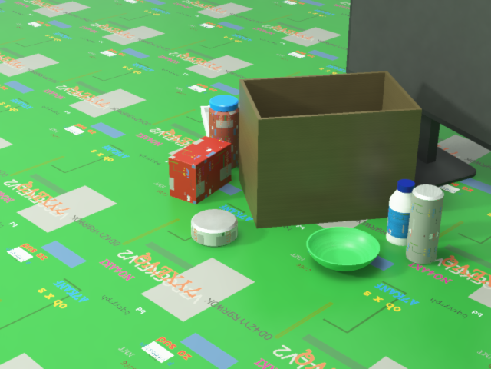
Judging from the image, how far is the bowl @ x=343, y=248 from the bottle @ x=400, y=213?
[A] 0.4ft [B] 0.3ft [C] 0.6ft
[A]
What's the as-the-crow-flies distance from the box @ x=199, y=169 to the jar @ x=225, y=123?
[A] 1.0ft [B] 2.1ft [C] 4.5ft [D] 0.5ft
[D]
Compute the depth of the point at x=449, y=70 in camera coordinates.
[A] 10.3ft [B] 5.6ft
[B]
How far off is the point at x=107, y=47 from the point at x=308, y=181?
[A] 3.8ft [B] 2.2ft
[A]
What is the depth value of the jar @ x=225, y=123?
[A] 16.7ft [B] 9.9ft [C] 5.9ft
[C]
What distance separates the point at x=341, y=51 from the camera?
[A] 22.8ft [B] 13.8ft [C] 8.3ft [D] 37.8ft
[C]
